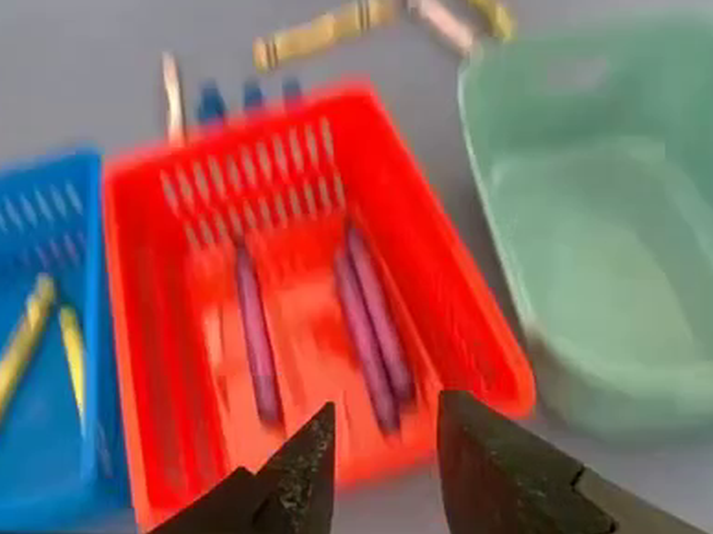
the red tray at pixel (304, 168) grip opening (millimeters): 113
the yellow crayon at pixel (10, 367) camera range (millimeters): 252
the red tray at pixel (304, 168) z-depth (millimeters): 257
